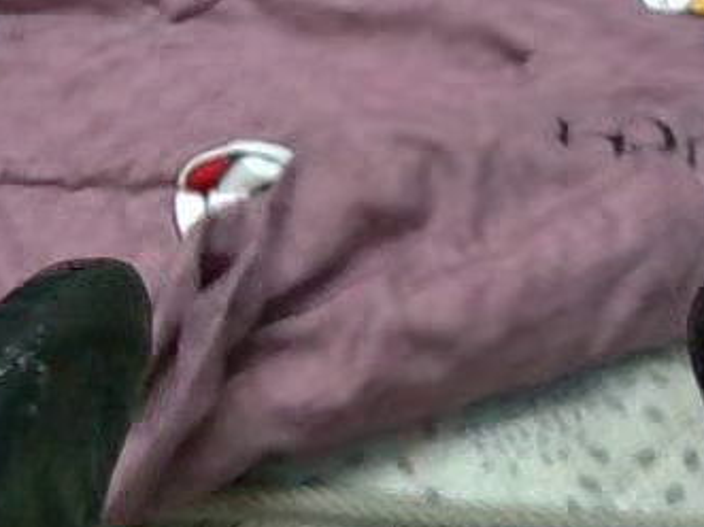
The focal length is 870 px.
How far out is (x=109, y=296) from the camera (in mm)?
93

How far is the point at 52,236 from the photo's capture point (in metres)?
0.331

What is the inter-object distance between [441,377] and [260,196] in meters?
0.082

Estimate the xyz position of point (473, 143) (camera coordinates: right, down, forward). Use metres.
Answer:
(0.044, -0.043, 0.312)

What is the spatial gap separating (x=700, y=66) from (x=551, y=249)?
192 millimetres

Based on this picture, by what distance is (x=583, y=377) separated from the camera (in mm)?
322

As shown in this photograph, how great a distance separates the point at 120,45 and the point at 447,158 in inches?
8.36

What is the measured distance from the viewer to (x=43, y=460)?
0.232 ft

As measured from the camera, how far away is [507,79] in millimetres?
417

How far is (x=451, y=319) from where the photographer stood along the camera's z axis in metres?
0.277

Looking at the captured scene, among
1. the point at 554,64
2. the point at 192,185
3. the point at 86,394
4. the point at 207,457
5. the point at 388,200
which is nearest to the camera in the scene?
the point at 86,394

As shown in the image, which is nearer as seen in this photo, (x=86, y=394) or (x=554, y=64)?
(x=86, y=394)

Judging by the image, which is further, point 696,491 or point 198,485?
point 696,491

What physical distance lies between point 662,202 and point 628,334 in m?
0.049

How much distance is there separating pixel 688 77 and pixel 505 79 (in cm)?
8.8

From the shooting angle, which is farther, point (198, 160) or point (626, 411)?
point (198, 160)

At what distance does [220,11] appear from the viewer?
46.0cm

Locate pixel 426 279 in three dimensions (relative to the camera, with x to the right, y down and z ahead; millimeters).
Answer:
(24, 5, 284)

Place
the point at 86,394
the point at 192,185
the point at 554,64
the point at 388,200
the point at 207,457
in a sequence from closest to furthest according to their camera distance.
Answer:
the point at 86,394 < the point at 207,457 < the point at 388,200 < the point at 192,185 < the point at 554,64

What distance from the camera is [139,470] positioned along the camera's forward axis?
0.233 m

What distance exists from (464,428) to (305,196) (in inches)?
3.96

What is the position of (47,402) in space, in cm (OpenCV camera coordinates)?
(-2.5, 1.1, 7.1)

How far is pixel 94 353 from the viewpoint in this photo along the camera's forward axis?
85 millimetres
